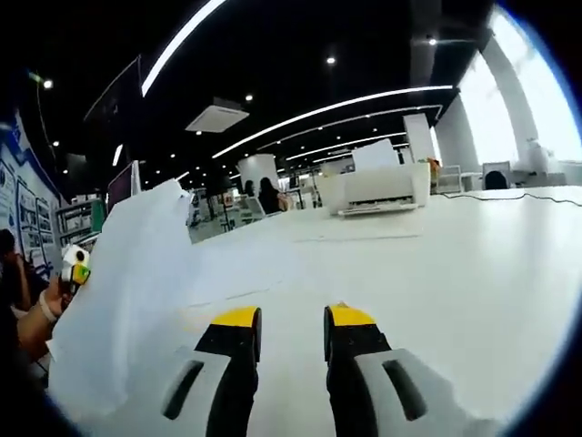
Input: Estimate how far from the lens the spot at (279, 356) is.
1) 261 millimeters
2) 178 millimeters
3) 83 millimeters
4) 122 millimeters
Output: 4
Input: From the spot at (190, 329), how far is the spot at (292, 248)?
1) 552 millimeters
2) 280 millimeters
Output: 2
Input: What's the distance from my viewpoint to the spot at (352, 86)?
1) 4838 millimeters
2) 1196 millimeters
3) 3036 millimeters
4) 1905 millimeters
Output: 3
